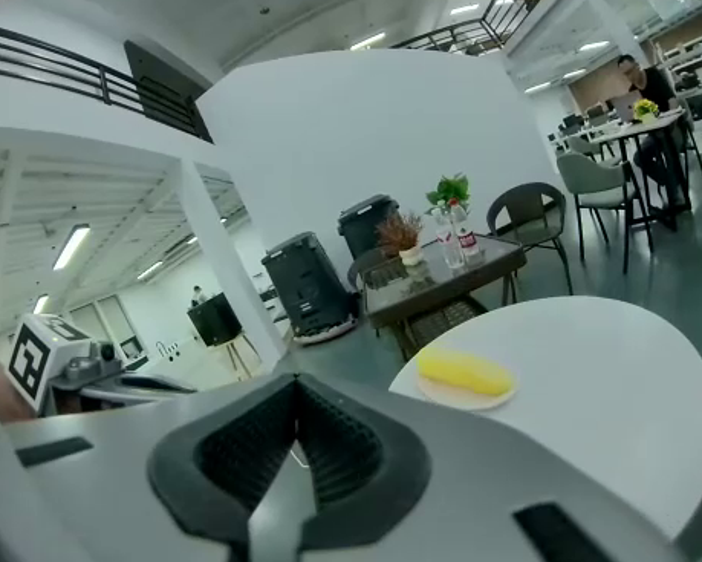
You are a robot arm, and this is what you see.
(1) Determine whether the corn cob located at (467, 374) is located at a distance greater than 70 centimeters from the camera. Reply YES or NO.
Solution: NO
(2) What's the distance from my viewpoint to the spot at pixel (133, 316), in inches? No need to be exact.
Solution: approx. 200 inches
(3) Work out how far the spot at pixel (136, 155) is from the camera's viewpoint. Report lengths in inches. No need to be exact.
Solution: approx. 51 inches
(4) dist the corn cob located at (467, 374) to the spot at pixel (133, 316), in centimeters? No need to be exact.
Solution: approx. 821 centimeters
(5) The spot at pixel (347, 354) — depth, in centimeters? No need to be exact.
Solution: approx. 194 centimeters
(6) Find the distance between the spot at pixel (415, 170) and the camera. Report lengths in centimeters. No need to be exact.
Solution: approx. 250 centimeters
